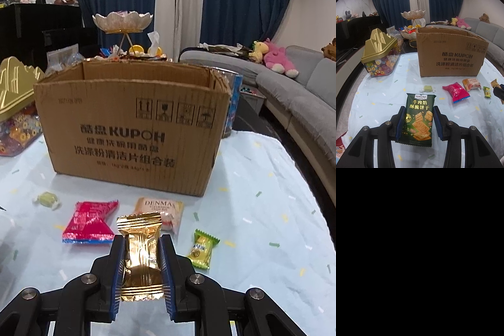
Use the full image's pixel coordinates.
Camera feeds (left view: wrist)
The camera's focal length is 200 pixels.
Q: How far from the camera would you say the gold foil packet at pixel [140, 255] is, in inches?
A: 4.2
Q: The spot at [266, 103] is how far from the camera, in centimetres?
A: 151.3
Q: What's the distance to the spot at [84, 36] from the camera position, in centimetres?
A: 182.7
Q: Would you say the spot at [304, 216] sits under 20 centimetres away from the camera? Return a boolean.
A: False
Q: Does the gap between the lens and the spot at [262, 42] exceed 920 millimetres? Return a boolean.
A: True
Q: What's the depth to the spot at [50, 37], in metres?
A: 1.252
